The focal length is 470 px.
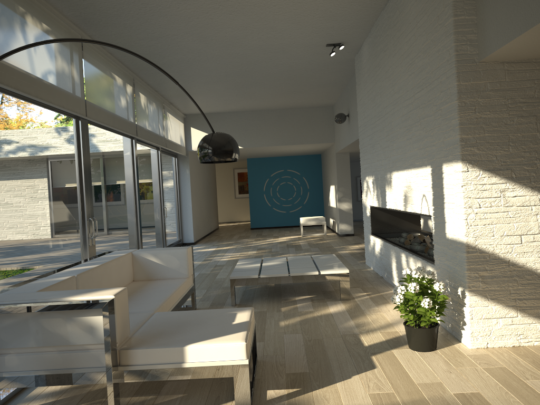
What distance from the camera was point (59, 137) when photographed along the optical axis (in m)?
4.67

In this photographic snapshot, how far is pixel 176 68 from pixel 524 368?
5.85 metres

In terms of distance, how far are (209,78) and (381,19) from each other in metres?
3.34

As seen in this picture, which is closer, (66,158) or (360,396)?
(360,396)

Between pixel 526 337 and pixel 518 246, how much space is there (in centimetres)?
62

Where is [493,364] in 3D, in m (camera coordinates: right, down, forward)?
(1.39, 1.05, 2.91)

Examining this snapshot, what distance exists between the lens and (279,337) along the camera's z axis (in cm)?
368

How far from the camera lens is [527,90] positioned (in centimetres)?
317

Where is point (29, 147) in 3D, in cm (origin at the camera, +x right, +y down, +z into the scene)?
(-210, -43, 408)

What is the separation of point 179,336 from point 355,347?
1.37 meters

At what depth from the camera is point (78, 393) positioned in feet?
9.30

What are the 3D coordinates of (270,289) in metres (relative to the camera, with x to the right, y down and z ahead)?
(0.01, 1.10, 5.49)

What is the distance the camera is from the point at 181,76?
7389 mm

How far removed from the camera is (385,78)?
5143 mm

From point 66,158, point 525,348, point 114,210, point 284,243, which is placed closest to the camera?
point 525,348

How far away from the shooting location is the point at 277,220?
1437 cm

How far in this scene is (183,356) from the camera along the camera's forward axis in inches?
97.1

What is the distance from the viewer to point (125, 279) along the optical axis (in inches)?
167

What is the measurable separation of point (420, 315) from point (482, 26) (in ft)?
6.55

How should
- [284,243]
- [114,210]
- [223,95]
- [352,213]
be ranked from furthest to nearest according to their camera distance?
[352,213]
[284,243]
[223,95]
[114,210]

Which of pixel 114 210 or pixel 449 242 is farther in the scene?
pixel 114 210

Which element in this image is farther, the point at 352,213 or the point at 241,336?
the point at 352,213

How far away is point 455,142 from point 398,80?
5.14ft
